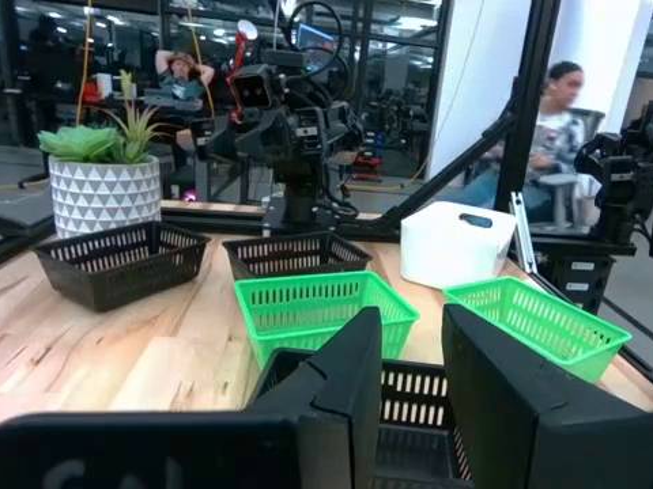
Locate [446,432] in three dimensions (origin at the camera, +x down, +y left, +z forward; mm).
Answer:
(148, -94, 335)

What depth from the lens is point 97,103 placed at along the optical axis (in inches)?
149.54

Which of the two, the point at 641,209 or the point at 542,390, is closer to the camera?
the point at 542,390

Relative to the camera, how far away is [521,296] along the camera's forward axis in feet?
1.60

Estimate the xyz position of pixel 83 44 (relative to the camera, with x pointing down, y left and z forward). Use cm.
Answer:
(-168.1, 202.1, 390.0)

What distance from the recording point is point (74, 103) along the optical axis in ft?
12.99

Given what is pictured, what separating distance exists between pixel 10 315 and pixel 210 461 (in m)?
0.53

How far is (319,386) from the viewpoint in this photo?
2.60 inches

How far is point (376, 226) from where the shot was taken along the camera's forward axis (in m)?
0.77

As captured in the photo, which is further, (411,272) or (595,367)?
(411,272)

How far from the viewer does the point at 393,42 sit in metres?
4.21

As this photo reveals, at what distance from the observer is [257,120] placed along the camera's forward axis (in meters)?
0.58

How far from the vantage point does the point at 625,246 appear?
0.80 m

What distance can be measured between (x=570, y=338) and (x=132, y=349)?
1.412 ft

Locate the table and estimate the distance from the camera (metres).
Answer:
(210,326), 0.468 metres

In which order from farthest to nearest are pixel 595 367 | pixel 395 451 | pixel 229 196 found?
pixel 229 196, pixel 595 367, pixel 395 451

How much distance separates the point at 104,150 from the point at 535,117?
0.66 meters

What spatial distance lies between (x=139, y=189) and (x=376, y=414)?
0.61m
